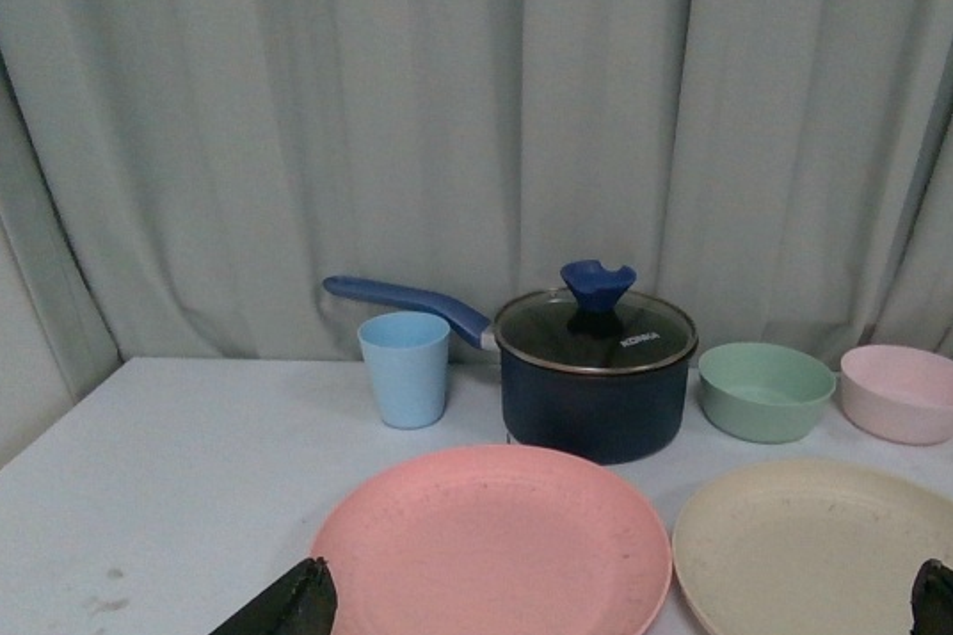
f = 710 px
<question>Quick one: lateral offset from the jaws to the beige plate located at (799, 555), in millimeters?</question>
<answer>Just about 162 millimeters to the right.</answer>
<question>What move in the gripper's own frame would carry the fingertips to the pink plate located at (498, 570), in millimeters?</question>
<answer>It's 38 millimeters to the left, 247 millimeters down and 271 millimeters forward in the gripper's frame.</answer>
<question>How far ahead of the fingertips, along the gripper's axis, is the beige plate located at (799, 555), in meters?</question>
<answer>Roughly 0.285 meters ahead of the tips.</answer>
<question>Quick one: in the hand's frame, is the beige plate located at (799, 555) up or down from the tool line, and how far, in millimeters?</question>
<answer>It's 248 millimeters down.</answer>
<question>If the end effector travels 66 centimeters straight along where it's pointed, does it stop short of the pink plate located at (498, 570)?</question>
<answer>no</answer>
